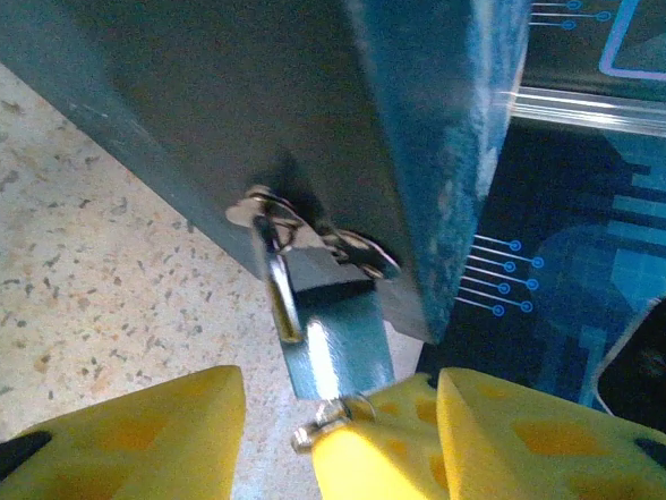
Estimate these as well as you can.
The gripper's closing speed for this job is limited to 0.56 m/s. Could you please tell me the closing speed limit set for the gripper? The gripper's closing speed limit is 0.56 m/s.
What left-right shift would put the TCP in line with the point at 332,341? 0.2 centimeters to the left.
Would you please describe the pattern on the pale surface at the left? It is speckled with small, irregular brown and grey flecks.
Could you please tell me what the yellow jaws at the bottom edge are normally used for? Gripping and holding objects
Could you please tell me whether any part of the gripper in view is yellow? Yes, it is.
